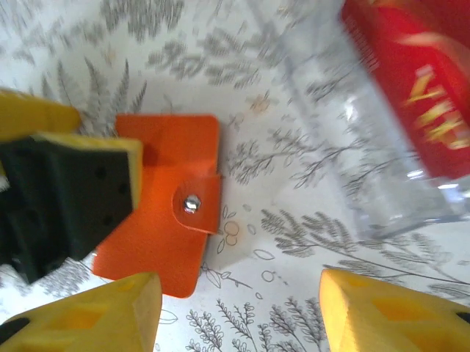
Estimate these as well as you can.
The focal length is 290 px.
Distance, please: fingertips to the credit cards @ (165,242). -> Something like 80 mm.
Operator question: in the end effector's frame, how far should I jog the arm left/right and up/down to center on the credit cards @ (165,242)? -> Shift 41 mm left and 31 mm down.
